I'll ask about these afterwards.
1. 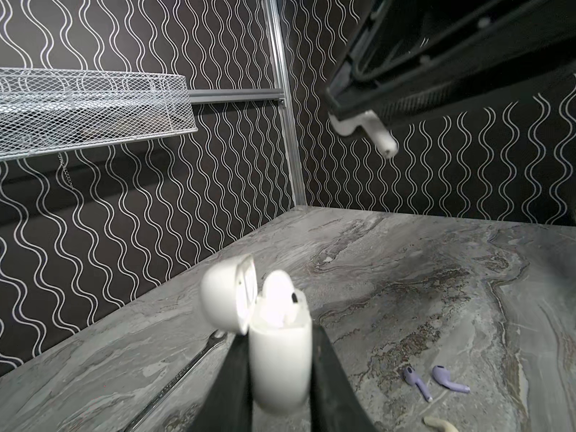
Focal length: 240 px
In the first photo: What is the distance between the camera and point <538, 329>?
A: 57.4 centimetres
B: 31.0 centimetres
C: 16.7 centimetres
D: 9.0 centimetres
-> B
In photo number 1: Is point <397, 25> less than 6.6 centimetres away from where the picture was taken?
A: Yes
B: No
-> B
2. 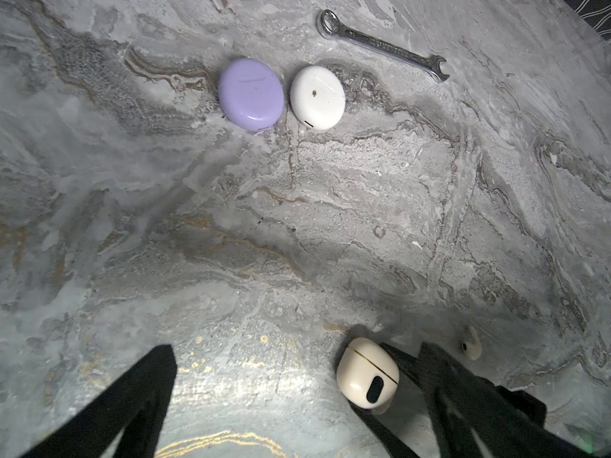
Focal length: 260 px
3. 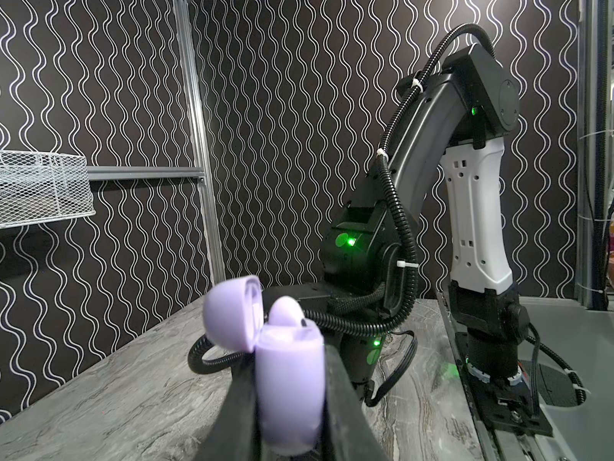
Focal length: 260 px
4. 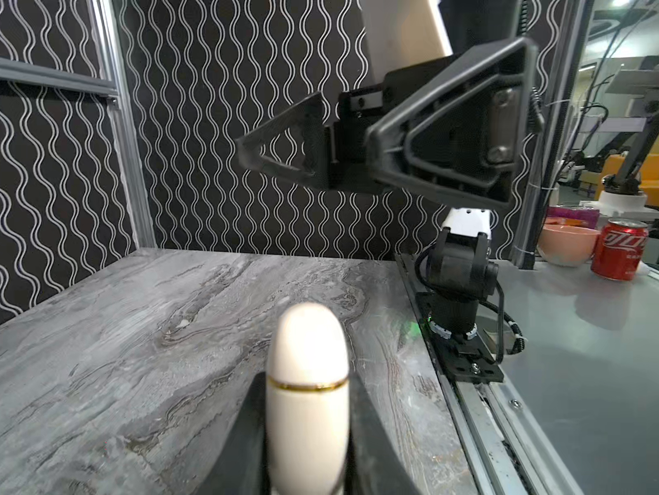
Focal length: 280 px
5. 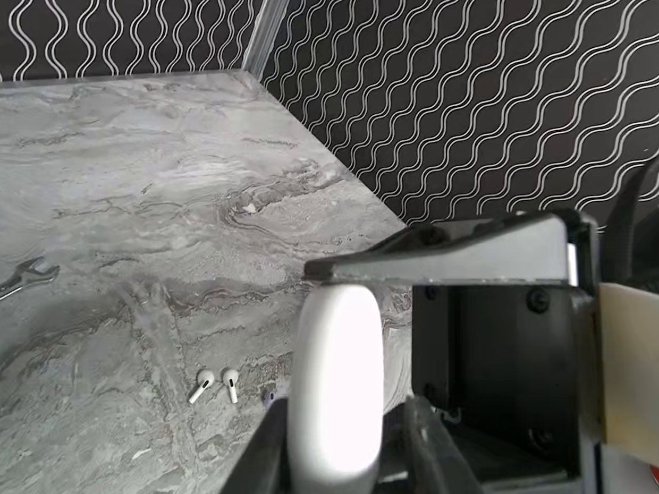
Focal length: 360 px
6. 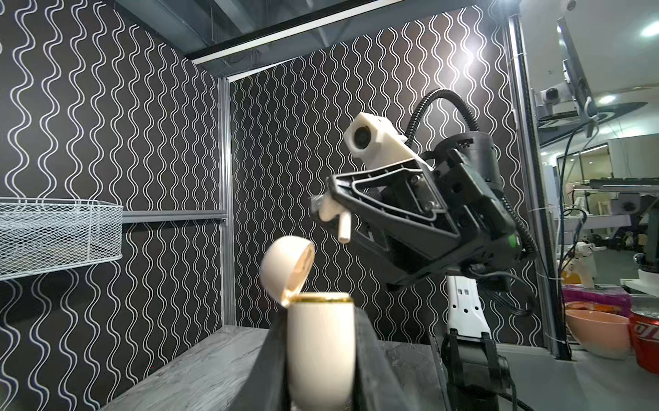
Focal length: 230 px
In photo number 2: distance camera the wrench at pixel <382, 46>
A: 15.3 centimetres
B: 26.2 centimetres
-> B
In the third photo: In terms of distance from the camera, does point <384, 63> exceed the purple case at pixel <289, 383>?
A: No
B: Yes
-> B
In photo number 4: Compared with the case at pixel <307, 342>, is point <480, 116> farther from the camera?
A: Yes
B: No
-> A
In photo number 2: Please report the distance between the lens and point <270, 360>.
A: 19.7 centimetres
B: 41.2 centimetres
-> A
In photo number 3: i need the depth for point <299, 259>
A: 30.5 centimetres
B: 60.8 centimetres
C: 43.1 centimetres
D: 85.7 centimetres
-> D
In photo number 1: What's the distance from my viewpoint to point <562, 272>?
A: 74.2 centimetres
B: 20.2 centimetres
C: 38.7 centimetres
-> C
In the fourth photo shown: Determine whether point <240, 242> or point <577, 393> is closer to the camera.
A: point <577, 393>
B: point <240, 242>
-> A
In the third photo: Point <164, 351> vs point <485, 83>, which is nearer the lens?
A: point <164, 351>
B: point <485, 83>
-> B
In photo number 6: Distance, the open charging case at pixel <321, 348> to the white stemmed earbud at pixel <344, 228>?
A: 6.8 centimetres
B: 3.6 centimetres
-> A
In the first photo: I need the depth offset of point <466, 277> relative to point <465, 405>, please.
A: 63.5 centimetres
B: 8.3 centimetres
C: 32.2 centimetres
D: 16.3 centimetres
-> D
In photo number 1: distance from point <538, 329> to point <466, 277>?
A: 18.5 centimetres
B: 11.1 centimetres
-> B
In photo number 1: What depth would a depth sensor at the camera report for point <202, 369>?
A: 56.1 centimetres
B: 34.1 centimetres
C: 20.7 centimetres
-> B
